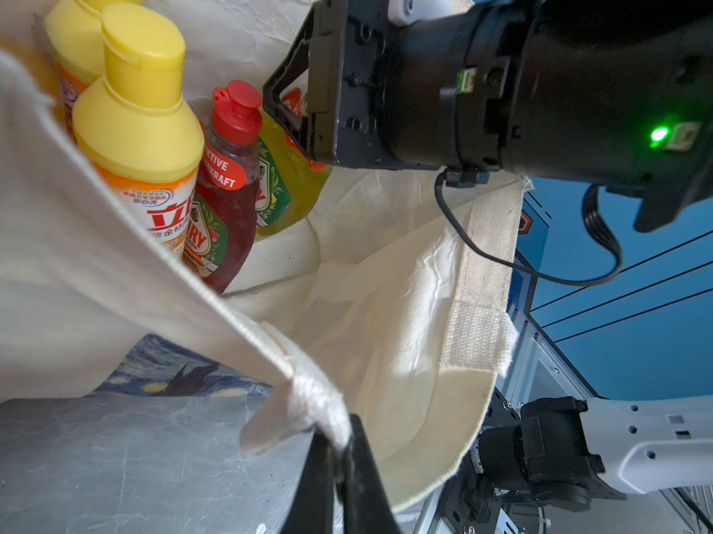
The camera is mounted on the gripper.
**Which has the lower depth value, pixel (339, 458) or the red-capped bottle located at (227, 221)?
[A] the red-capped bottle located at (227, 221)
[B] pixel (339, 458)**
B

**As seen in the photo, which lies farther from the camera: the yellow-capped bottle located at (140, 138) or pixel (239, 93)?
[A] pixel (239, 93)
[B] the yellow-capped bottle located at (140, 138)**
A

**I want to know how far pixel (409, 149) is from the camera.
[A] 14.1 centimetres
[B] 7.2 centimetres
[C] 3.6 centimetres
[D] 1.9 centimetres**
A

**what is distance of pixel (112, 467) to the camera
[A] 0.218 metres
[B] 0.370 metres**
A

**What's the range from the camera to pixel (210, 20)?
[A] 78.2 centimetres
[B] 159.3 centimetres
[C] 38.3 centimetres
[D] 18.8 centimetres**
D

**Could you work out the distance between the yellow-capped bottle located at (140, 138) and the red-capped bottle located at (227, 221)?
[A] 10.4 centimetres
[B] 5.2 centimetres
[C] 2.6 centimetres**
A

